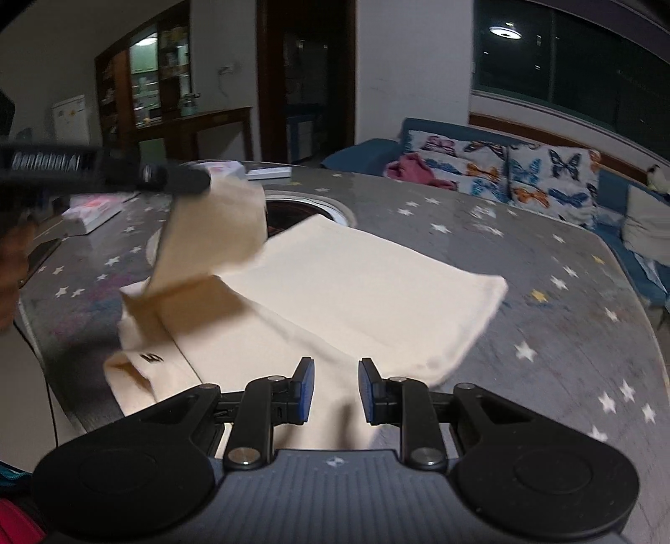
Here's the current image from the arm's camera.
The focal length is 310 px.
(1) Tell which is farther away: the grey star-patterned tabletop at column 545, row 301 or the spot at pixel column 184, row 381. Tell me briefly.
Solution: The grey star-patterned tabletop at column 545, row 301 is the farther one.
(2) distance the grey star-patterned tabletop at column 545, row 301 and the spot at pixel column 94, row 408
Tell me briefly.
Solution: My estimate is 469 millimeters.
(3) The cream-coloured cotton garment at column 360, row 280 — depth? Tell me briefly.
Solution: 324 millimeters.
